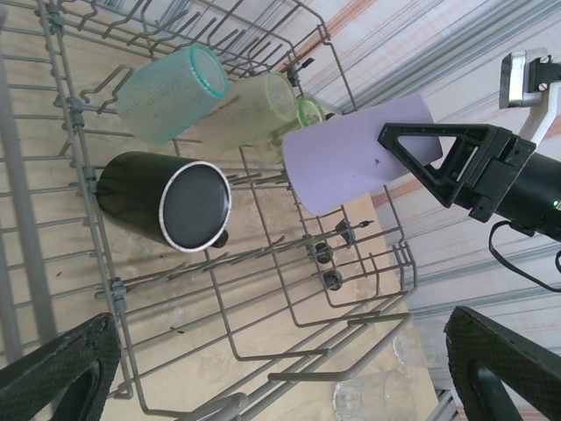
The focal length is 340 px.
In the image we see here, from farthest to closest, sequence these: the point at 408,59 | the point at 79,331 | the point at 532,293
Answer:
the point at 408,59, the point at 532,293, the point at 79,331

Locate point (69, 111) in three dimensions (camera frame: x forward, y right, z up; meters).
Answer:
(0.332, -0.203, 0.094)

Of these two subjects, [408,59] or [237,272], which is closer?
[237,272]

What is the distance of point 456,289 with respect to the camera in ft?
2.543

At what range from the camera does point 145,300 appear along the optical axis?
0.355 meters

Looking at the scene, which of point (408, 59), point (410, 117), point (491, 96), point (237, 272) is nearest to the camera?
point (410, 117)

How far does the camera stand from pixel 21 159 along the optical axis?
0.315m

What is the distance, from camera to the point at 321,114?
1.645ft

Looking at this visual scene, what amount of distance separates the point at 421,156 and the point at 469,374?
8.79 inches

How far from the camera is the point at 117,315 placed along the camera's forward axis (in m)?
0.307

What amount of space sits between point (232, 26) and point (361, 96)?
444 millimetres

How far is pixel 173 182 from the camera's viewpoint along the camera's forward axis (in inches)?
10.55

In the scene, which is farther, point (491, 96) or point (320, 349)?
point (491, 96)

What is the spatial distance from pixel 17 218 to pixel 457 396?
0.900 metres

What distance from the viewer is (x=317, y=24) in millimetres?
633

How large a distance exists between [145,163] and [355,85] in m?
0.695

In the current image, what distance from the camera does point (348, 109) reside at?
0.941m

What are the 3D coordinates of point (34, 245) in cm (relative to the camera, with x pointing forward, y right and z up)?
(29.9, -21.5, -3.3)

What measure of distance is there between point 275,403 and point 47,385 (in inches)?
16.32

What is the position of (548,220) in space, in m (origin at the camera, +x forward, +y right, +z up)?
(0.258, 0.207, -0.009)

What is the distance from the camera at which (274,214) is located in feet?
1.818

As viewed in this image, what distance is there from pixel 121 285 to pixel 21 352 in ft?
0.274

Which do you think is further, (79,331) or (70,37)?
(70,37)
